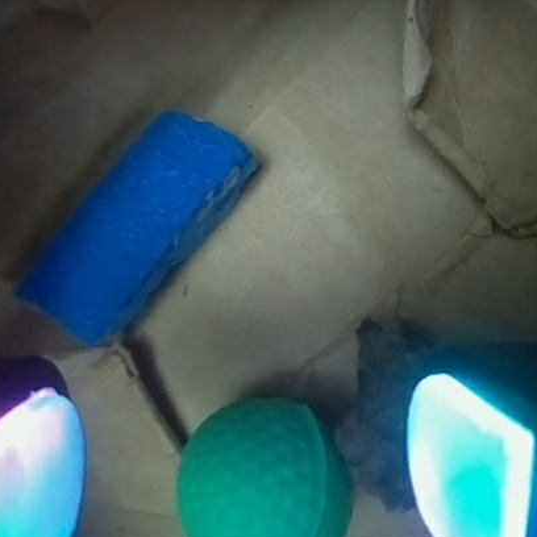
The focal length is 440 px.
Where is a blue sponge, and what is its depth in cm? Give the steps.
Pixel: (182, 177)
Edges: (58, 319), (222, 131)
Size in pixels = sqrt((222 - 58)^2 + (319 - 131)^2) = 249 px
True size: about 6.8 cm
Depth = focal length * true size / size in pixels = 440 * 6.8 / 249 = 12.0 cm
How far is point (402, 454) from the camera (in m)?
0.085
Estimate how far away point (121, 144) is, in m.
0.130
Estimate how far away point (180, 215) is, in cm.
11.1
